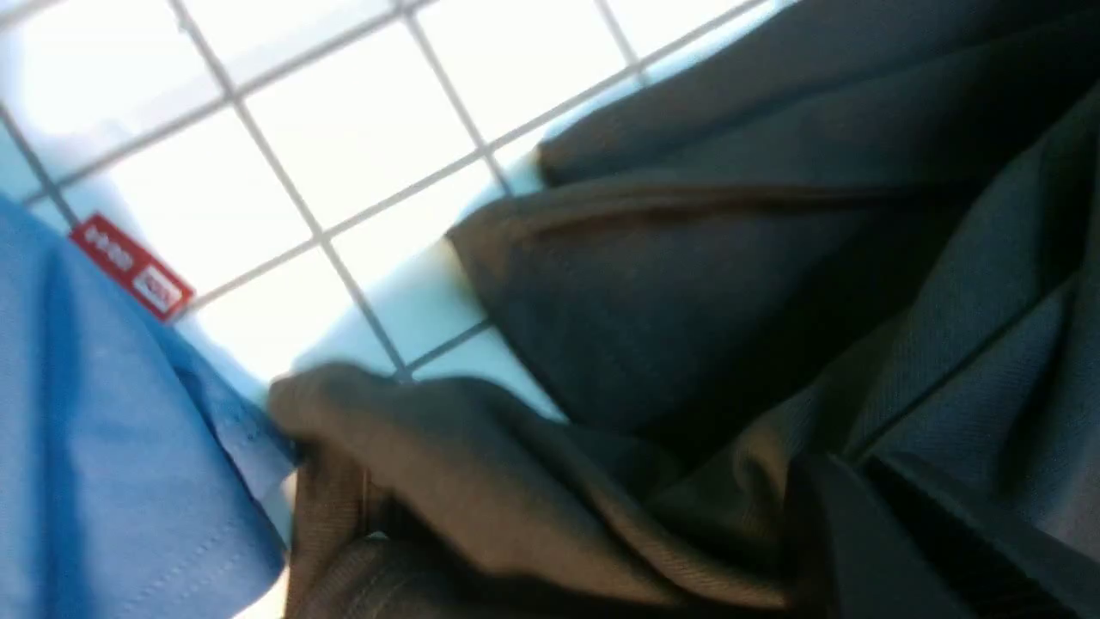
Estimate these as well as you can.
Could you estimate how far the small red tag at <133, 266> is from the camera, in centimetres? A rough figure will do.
18 centimetres
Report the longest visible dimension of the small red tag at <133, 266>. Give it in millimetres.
30 millimetres
